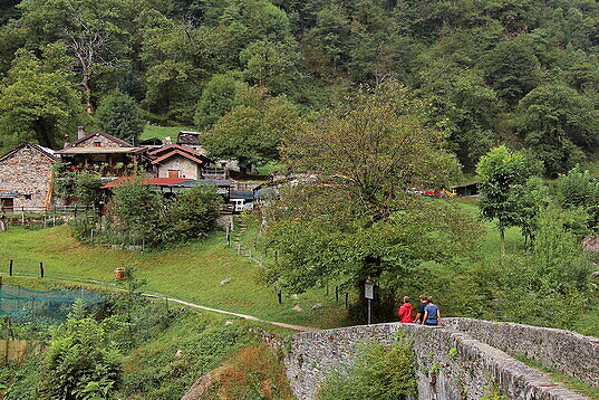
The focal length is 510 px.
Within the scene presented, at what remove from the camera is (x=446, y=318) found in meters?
13.8

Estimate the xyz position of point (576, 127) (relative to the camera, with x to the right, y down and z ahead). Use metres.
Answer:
(37.14, -9.66, 62.57)

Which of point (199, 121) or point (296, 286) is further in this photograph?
point (199, 121)

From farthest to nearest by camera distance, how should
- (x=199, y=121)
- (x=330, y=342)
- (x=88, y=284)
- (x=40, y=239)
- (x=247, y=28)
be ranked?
(x=247, y=28) > (x=199, y=121) > (x=40, y=239) > (x=88, y=284) > (x=330, y=342)

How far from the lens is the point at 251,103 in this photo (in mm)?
56052

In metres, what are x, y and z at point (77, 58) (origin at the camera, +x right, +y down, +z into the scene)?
(-27.29, -17.92, 70.11)

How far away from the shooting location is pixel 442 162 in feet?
61.8

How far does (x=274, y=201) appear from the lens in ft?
67.6

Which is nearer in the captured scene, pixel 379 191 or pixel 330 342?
pixel 330 342

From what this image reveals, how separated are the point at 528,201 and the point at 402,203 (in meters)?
14.1

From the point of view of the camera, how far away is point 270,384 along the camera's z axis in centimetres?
1699

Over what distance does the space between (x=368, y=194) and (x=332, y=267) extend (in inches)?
126

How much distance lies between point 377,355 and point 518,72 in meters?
71.1

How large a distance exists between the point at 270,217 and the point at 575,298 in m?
12.2

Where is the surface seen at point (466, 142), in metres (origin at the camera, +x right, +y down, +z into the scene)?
(21.75, -7.39, 62.28)

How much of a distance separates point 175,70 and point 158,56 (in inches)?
219

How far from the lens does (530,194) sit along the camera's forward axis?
28166 millimetres

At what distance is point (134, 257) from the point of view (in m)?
31.1

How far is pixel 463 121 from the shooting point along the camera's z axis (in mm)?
63346

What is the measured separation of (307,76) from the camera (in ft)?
259

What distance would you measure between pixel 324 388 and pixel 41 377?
927cm

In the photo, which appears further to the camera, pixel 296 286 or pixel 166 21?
pixel 166 21

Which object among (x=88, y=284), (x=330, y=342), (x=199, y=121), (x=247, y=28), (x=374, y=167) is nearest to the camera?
(x=330, y=342)
